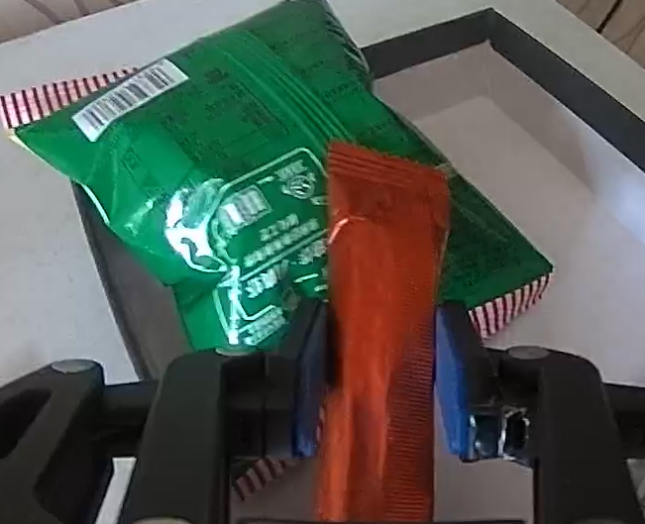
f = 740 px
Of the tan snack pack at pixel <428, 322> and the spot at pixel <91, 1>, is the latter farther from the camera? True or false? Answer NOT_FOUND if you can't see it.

NOT_FOUND

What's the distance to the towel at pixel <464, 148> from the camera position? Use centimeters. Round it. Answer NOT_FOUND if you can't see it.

NOT_FOUND

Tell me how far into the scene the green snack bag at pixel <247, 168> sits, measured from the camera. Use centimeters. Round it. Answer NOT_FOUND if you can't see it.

18 centimeters.

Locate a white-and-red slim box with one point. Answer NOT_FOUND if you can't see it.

NOT_FOUND

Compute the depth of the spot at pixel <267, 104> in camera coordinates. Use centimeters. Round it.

19 centimeters.

